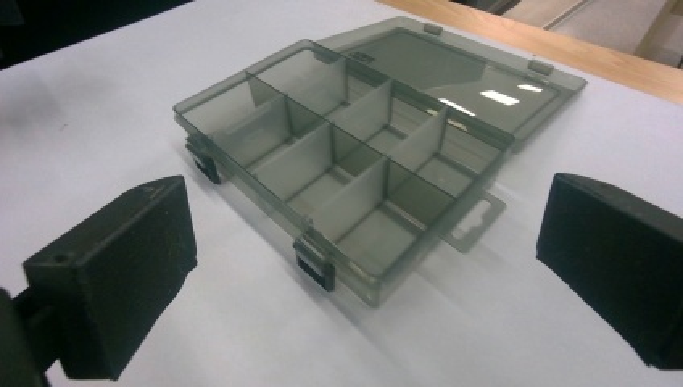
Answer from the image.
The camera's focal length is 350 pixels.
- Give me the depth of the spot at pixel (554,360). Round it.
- It's about 17 centimeters away.
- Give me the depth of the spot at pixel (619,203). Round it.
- It's about 7 centimeters away.
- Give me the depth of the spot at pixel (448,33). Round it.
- It's about 36 centimeters away.
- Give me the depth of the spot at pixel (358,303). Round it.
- It's about 19 centimeters away.
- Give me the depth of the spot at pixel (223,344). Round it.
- It's about 18 centimeters away.
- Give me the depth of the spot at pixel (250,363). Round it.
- It's about 18 centimeters away.
